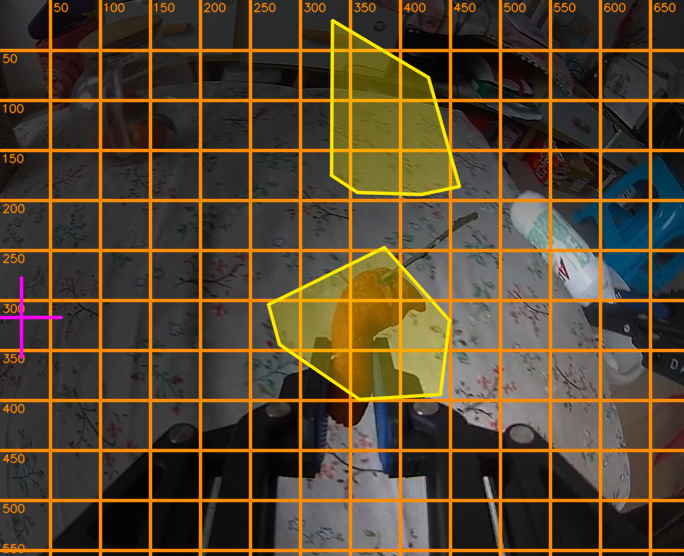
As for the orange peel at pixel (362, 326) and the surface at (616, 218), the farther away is the surface at (616, 218).
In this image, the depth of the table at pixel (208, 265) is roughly 21.6 centimetres.
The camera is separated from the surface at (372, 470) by 17.0 centimetres.
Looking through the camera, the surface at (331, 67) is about 66.8 centimetres away.
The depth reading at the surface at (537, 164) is 101.2 centimetres.
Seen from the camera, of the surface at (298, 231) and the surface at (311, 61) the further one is the surface at (311, 61).
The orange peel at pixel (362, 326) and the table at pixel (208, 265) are 15.3 centimetres apart.
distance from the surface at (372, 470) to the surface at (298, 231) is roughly 18.4 centimetres
